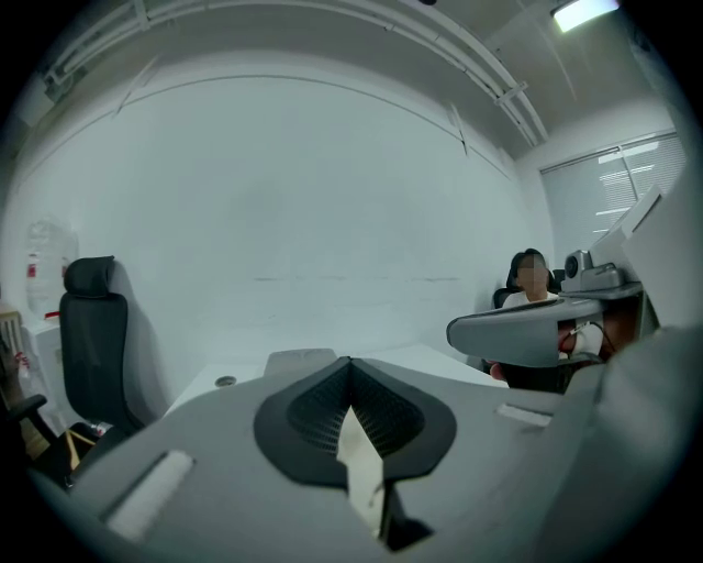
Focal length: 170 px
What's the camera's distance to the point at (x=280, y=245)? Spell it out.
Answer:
Twenty-two inches.
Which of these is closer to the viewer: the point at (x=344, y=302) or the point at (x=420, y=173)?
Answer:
The point at (x=344, y=302).
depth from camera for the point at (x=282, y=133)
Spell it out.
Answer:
Twenty-one inches.
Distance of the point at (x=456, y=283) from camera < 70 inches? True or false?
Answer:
True.
